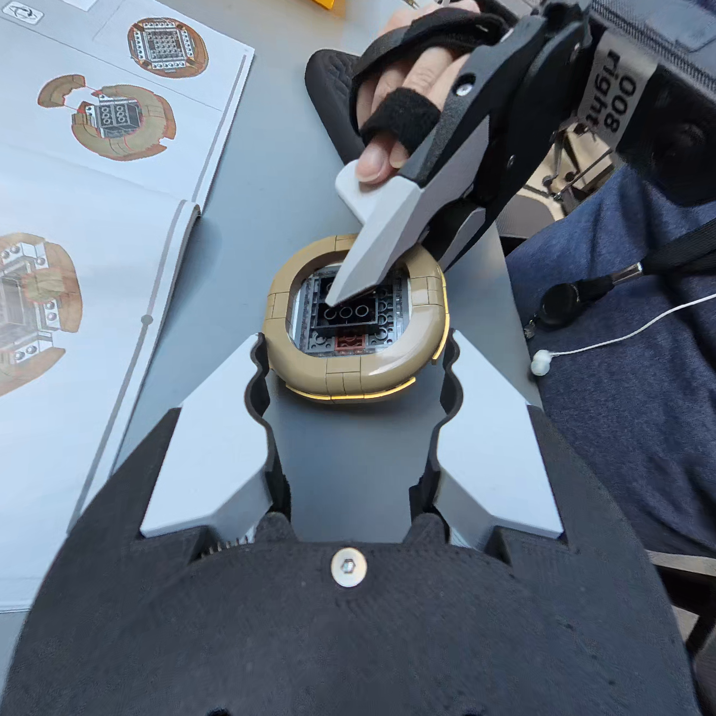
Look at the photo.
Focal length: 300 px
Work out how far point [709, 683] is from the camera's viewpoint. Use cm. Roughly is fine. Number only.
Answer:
25
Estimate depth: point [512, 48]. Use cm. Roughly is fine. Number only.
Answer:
11
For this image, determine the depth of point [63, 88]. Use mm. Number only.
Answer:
178
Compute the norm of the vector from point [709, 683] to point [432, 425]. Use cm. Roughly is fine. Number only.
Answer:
34
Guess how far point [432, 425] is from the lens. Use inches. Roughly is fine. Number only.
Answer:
8
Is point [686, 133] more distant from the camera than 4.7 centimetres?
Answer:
Yes.
